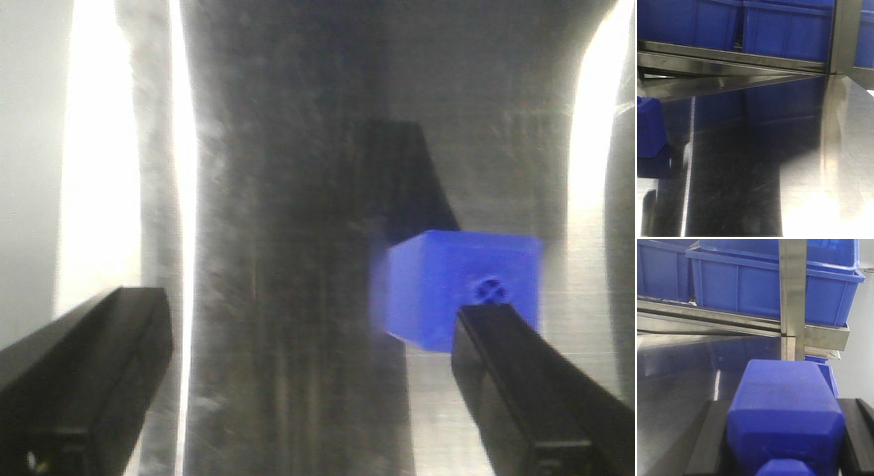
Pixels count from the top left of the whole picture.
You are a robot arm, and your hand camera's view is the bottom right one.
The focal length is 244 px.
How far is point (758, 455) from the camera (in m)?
0.080
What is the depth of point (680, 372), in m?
0.518
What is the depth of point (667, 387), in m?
0.471
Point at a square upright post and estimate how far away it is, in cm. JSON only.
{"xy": [792, 293], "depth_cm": 60.3}
